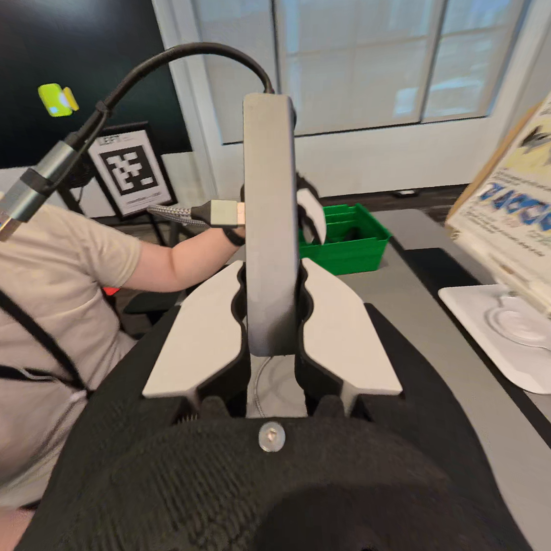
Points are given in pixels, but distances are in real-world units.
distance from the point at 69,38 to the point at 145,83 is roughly 0.4 metres
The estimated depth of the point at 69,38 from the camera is 1.1 metres.
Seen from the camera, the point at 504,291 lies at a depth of 0.5 metres.
